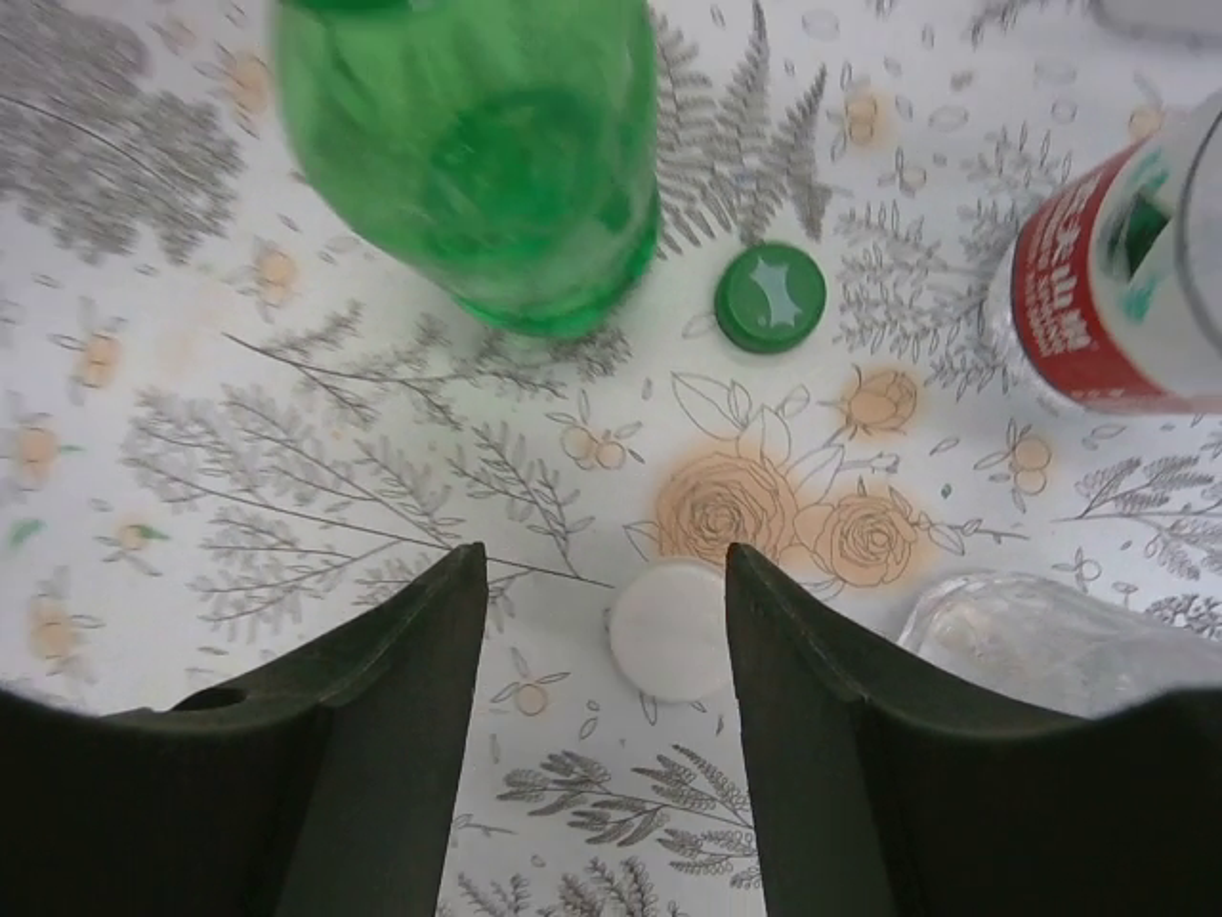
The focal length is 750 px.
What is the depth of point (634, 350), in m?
0.218
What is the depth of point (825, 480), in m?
0.215
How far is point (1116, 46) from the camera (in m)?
0.208
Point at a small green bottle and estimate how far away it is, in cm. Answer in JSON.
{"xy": [472, 132], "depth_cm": 10.0}
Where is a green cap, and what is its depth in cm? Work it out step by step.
Location: (770, 300)
Edges: (730, 339), (811, 258)
Span in the image = √((811 − 730)² + (339 − 258)²) = 115 px
Actual span ≈ 3.0 cm
Depth = focal length × actual span ÷ span in the image = 750 × 3.0 ÷ 115 = 19.6 cm
